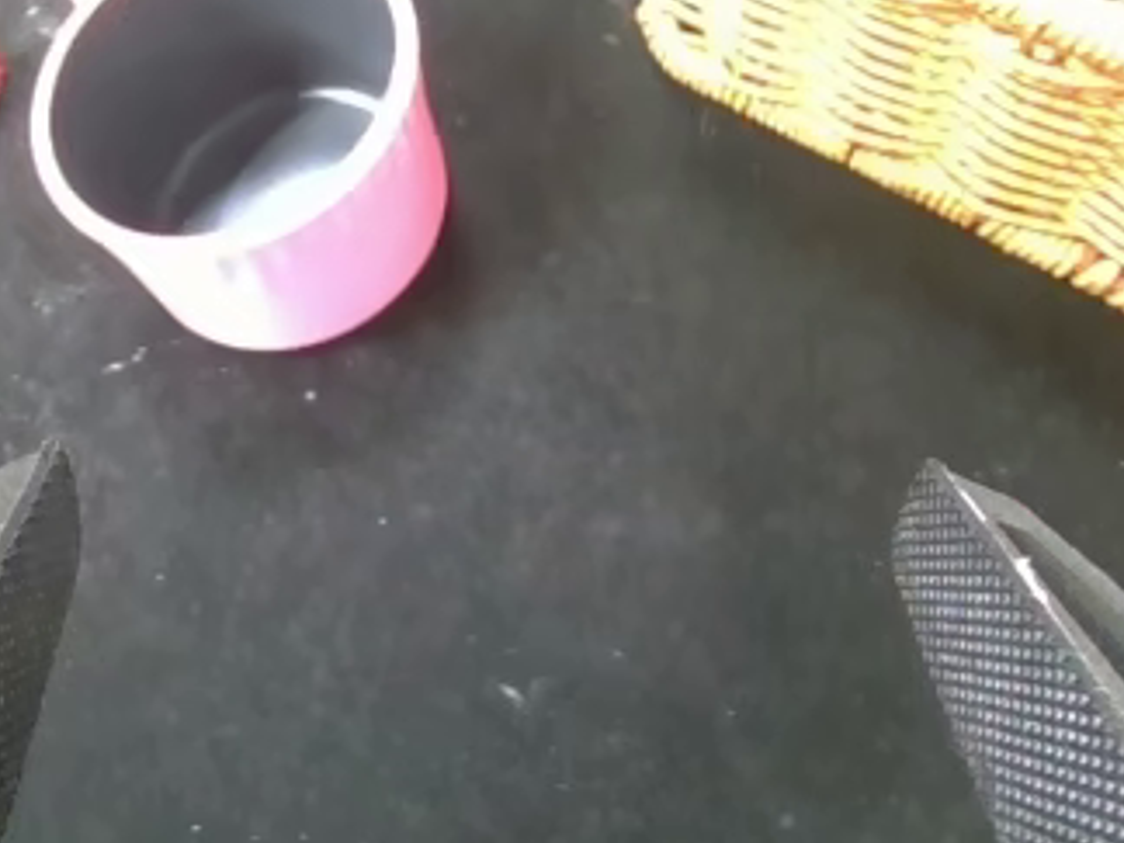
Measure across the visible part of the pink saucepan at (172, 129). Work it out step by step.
Actual size: about 8.8 cm
Edges: (32, 142), (429, 106)
Size in pixels = sqrt((429 - 32)^2 + (142 - 106)^2) = 399 px
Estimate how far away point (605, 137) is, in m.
0.28
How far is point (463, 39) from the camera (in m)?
0.29
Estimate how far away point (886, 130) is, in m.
0.24
